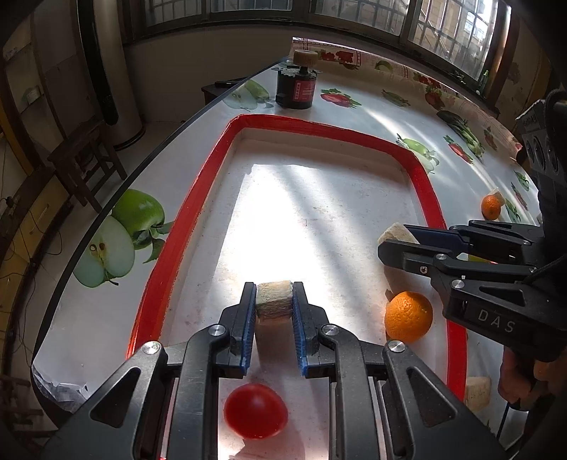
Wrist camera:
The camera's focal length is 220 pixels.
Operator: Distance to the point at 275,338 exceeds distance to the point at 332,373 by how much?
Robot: About 5.7 cm
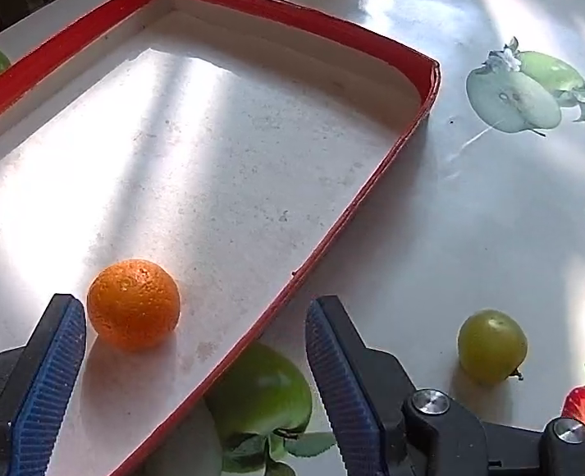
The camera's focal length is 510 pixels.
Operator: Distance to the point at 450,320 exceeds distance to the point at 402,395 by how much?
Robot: About 10.7 cm
